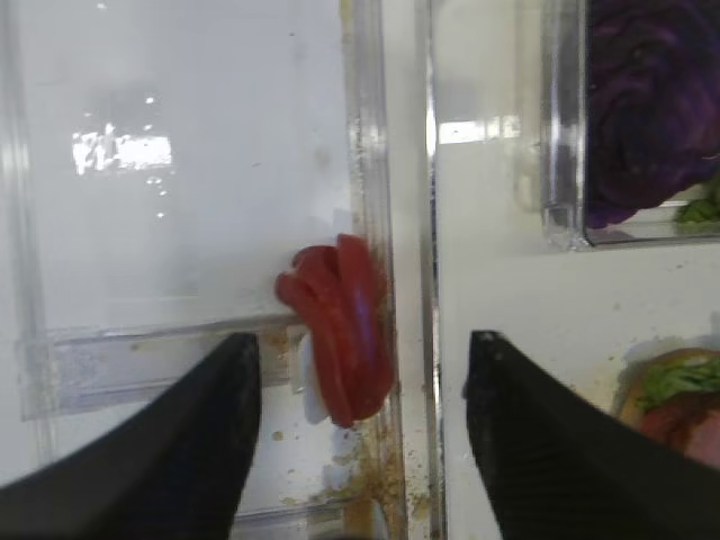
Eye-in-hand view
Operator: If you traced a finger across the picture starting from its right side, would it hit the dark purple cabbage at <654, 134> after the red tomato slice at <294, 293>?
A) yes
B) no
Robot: B) no
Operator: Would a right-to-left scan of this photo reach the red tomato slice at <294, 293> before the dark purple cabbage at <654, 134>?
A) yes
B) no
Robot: B) no
